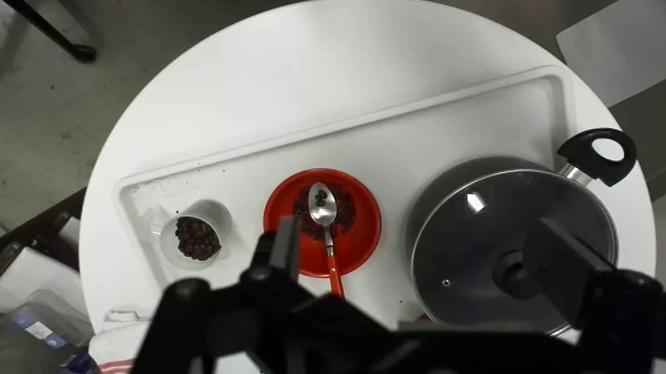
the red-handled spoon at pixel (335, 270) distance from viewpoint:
0.587 meters.
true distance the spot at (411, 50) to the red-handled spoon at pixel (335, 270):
0.321 meters.
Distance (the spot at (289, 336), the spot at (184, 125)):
0.550 meters.
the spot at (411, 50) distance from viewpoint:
0.545 meters.
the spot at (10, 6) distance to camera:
1.171 meters.
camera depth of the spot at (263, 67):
0.561 meters.
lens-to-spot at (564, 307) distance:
0.134 meters.
